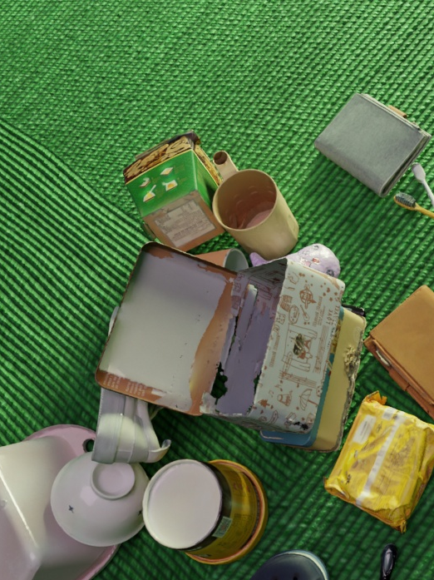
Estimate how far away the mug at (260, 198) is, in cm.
97.4
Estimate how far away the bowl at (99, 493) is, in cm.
88.2
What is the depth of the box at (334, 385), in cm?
88.3
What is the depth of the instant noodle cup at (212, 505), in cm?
85.0
